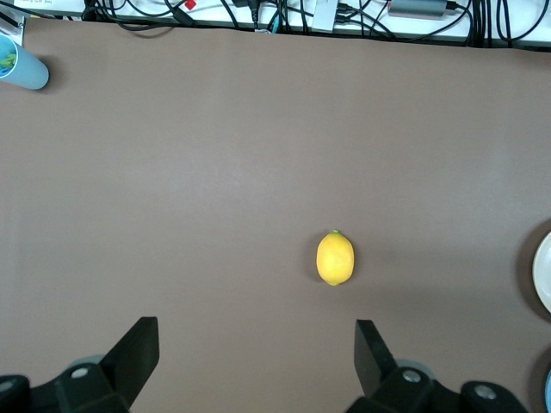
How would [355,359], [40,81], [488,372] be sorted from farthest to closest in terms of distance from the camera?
[40,81] > [488,372] > [355,359]

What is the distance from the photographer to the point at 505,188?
577 millimetres

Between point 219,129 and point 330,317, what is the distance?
0.40 metres

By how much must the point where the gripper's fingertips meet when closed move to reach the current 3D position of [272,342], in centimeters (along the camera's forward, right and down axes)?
(44.3, 0.0, 17.9)

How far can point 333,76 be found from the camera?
605 mm

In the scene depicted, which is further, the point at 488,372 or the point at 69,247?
the point at 69,247

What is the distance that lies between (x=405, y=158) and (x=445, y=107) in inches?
4.51

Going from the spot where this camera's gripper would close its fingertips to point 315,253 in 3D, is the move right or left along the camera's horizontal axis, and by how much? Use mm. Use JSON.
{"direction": "right", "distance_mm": 78}

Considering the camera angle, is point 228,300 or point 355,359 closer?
point 355,359

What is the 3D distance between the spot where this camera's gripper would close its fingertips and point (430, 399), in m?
0.09

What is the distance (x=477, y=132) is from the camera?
58.2 cm

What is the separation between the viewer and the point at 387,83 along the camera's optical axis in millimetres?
597

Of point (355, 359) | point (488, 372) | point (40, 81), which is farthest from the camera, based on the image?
point (40, 81)

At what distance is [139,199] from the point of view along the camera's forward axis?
634mm

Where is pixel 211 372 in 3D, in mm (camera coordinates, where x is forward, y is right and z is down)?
(616, -124, 301)

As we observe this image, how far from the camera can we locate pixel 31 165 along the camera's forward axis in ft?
2.14

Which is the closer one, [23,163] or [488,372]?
[488,372]

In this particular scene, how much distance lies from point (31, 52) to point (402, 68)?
28.27 inches

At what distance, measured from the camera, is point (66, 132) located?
648 millimetres

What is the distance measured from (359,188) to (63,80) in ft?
2.00

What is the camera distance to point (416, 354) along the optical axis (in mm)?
586

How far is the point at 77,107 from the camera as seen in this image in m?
0.65

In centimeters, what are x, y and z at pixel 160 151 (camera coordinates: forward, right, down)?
(63.1, -22.3, -11.1)

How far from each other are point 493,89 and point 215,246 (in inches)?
22.44

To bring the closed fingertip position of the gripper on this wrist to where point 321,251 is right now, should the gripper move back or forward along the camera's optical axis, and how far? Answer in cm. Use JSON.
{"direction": "forward", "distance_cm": 39.4}

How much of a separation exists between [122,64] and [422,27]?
0.56 meters

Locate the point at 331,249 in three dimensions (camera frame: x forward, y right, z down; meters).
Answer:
(0.550, 0.087, 0.064)
